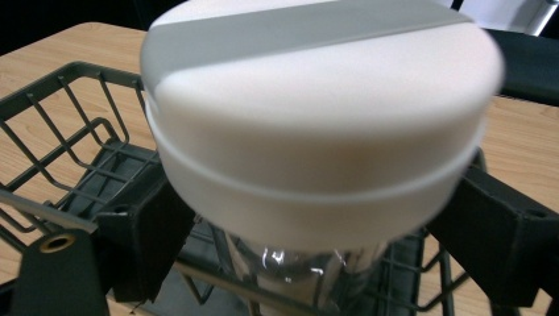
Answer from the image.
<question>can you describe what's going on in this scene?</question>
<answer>a clear container with a white lid that has a grey stripe across it is right in front of the camera, between two black gripper fingers. behind and below it is a dark wire basket on a light wood-look table. the background past the table is mostly dark.</answer>
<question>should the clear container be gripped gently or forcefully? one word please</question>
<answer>gently</answer>
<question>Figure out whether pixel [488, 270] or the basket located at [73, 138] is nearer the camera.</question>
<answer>Pixel [488, 270]</answer>
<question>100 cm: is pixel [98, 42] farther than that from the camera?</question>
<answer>Nope</answer>
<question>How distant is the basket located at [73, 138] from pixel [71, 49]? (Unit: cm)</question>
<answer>32.6 cm</answer>
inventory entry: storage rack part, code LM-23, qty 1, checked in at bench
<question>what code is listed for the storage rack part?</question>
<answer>it's LM-23</answer>
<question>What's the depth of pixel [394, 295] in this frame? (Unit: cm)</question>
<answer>15.1 cm</answer>
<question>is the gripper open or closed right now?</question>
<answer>it's open, with its two black fingers spread wide apart.</answer>
